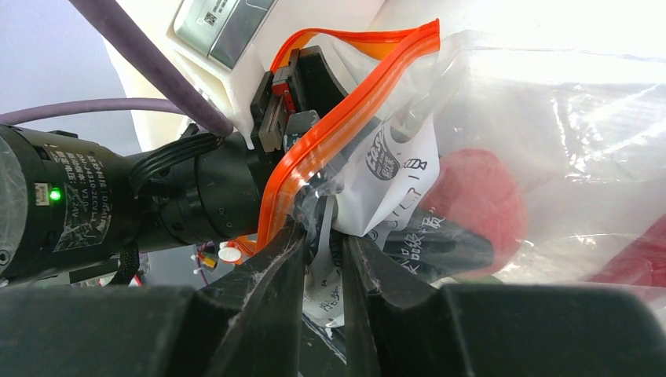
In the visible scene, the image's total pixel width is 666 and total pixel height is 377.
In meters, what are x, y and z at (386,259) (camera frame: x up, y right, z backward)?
(-0.022, 0.017, -0.101)

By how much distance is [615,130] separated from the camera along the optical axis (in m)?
0.192

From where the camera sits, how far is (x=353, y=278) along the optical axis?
0.104m

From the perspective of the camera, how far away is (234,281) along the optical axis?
8.3 centimetres

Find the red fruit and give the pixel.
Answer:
(479,196)

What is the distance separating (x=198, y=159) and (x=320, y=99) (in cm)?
7.9

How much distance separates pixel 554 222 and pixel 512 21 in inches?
5.40

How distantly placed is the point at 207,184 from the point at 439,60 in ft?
0.636

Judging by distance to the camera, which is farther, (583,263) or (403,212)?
(583,263)

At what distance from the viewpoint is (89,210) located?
12.3 centimetres

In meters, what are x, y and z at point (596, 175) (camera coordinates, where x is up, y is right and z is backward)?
(0.007, 0.158, -0.199)

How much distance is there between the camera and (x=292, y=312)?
0.355 feet

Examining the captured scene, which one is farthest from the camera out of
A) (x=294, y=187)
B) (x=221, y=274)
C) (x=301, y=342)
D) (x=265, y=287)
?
(x=221, y=274)

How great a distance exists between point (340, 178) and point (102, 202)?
0.300ft

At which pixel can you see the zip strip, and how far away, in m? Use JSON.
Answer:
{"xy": [330, 133], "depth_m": 0.117}

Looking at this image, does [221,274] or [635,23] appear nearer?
[635,23]

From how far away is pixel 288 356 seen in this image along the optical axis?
0.102m

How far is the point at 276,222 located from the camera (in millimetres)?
128

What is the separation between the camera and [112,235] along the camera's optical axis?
138 mm
